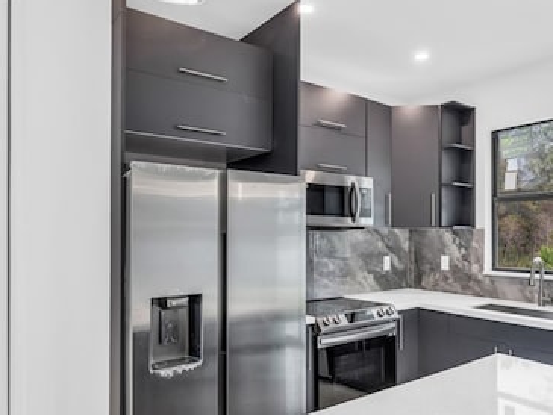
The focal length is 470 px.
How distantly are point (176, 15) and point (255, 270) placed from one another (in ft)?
4.90

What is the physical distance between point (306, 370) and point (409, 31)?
2.09 m

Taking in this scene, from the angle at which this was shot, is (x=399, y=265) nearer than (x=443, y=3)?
No

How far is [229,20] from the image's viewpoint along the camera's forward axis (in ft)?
9.14

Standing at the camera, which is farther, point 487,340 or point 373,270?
point 373,270

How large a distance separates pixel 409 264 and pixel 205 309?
8.14ft

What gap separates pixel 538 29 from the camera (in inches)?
105

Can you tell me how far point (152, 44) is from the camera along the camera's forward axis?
2353 mm

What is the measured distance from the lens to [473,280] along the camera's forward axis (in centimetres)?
355

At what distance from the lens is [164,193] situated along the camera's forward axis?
2.07m

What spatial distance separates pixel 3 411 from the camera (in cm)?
188

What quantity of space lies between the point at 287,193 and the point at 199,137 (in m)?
0.54

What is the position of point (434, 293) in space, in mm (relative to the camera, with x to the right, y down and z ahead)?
(1335, 724, 3780)

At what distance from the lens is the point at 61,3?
6.86 feet

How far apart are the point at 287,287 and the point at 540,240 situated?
6.70ft

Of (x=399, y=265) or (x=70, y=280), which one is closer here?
(x=70, y=280)

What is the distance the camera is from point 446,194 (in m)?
3.44

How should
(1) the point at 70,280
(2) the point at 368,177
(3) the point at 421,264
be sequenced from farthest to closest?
(3) the point at 421,264
(2) the point at 368,177
(1) the point at 70,280

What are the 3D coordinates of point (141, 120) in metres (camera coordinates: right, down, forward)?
(-0.63, -0.41, 2.33)

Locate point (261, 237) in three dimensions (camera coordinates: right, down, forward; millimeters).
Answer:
(-67, 150, 2315)

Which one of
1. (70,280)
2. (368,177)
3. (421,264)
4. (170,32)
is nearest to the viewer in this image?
(70,280)

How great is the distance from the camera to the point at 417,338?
3.21m

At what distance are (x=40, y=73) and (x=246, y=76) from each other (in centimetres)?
102
